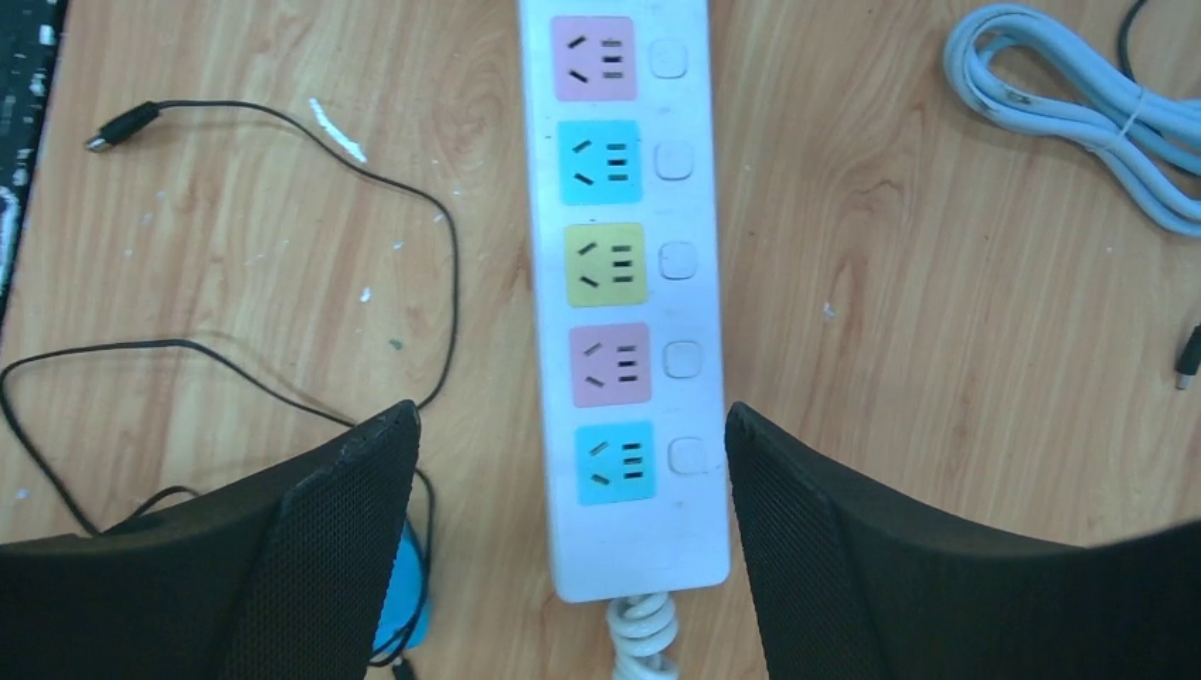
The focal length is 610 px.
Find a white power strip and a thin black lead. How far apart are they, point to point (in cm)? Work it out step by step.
White power strip: pixel (616, 284), depth: about 25.5 cm
Thin black lead: pixel (121, 128), depth: about 24.2 cm
Difference across the image: about 20.8 cm
Depth difference = 25.5 - 24.2 = 1.3 cm
Straight-line distance = sqrt(difference across the image^2 + depth difference^2) = sqrt(20.8^2 + 1.3^2) = 20.8 cm
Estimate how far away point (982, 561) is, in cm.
5.0
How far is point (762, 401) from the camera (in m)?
0.299
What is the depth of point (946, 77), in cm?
30.2
